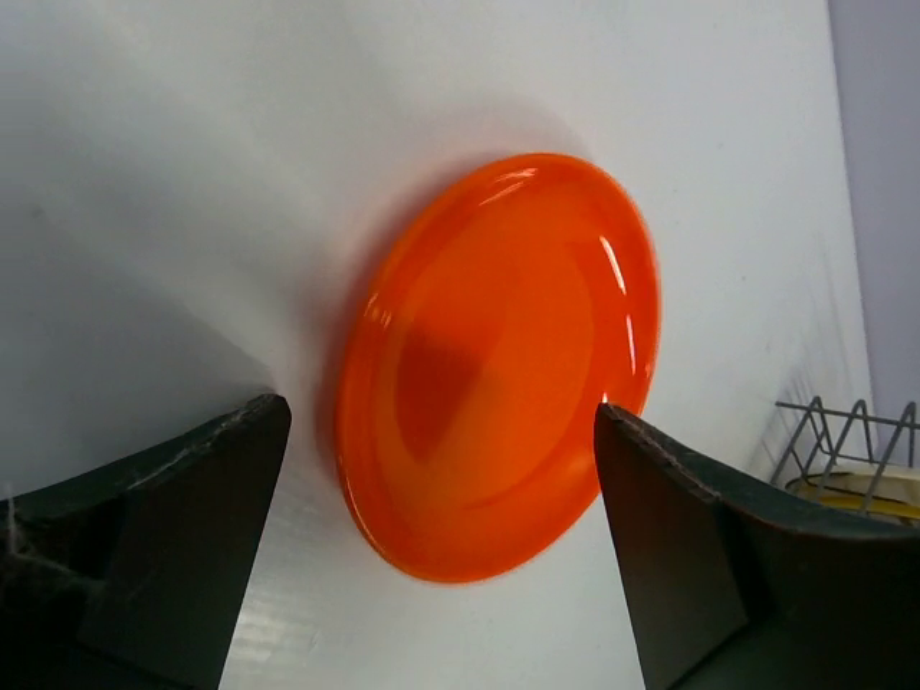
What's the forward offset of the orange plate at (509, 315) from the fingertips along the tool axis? 0.053 m
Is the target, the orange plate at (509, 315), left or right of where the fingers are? right
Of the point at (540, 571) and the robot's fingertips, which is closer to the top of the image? the robot's fingertips
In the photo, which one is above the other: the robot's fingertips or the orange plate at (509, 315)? the orange plate at (509, 315)
